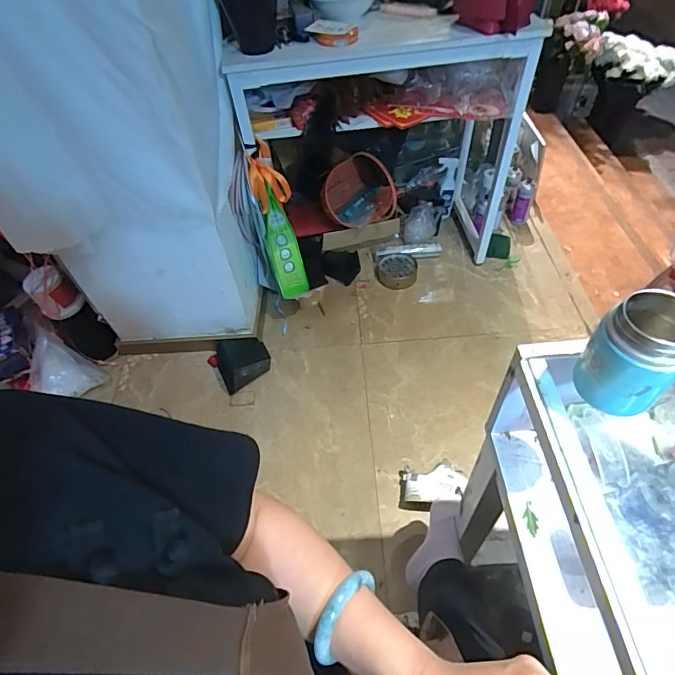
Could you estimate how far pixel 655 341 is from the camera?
1.133ft

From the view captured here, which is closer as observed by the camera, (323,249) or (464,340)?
(464,340)

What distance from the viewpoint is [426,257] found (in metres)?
1.62

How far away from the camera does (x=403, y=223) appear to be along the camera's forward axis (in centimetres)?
163.8

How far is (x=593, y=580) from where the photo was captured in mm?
340

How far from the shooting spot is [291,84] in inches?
44.20

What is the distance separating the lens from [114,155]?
0.98 metres

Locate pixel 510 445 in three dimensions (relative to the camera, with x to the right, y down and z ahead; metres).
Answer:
(0.222, 0.138, 0.573)

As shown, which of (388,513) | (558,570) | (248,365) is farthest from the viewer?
(248,365)

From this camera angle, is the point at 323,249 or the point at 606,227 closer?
the point at 323,249

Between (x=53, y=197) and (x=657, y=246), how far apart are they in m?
2.42

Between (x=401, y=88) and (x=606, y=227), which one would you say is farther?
(x=606, y=227)

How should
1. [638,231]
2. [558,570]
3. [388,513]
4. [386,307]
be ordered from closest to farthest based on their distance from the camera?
[558,570] < [388,513] < [386,307] < [638,231]

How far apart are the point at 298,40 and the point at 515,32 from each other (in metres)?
0.51

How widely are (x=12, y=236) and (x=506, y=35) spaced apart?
124.2cm

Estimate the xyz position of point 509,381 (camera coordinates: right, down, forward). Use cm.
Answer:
(19.1, 4.9, 49.4)

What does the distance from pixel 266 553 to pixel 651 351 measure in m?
0.34

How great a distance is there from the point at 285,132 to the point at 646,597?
1.20 meters

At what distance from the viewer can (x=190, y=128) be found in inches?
38.67

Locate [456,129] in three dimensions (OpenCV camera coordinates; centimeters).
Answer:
(47.1, -82.4, 176.6)

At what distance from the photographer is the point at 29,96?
0.89 metres

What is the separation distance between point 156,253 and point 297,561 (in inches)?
39.70

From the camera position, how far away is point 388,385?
4.376 feet
